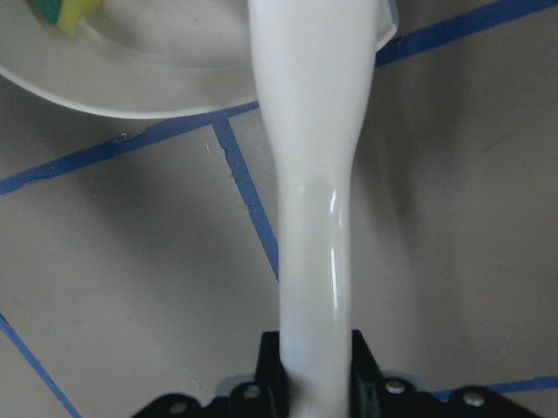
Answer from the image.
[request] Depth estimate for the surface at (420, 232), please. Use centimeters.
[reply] Around 23.1 cm.
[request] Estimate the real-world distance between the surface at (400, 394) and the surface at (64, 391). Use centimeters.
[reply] Estimated: 34.5 cm.
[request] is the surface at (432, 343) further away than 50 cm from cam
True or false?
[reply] false
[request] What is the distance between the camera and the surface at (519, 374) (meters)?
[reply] Looks like 0.269 m.
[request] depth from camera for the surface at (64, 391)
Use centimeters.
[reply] Looks like 35.1 cm.
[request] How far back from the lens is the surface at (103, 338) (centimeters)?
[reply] It's roughly 31.1 cm from the lens.
